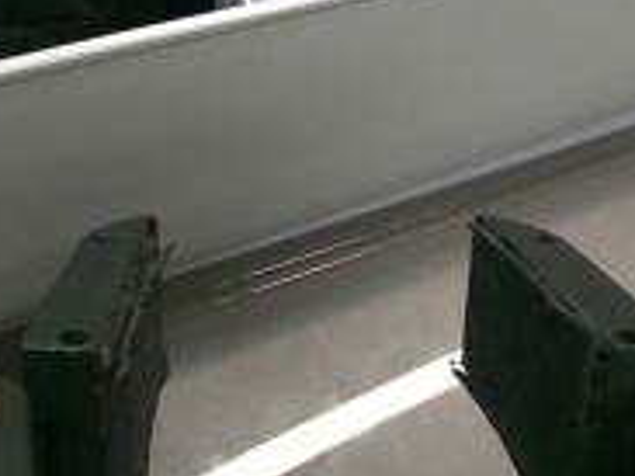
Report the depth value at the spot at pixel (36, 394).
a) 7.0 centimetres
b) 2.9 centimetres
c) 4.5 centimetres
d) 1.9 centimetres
a
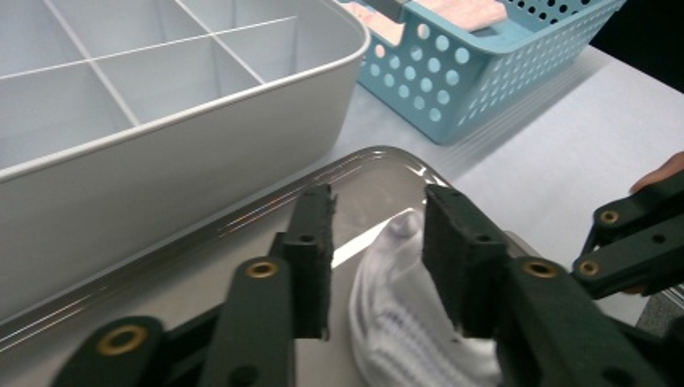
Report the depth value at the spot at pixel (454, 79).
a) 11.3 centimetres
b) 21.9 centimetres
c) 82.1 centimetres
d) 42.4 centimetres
b
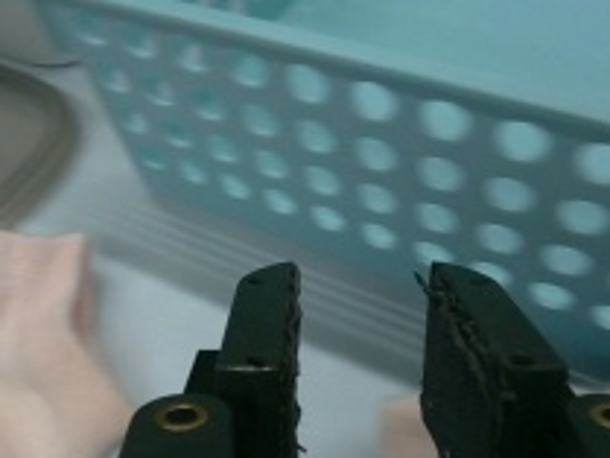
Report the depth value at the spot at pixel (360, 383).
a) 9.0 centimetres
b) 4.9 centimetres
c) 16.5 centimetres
c
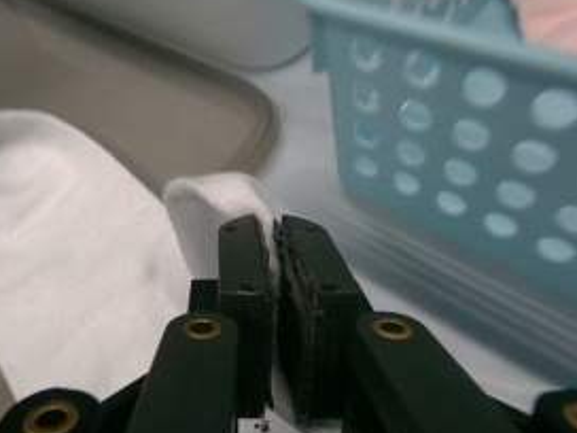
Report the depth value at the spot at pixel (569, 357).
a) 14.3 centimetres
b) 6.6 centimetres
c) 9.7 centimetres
a
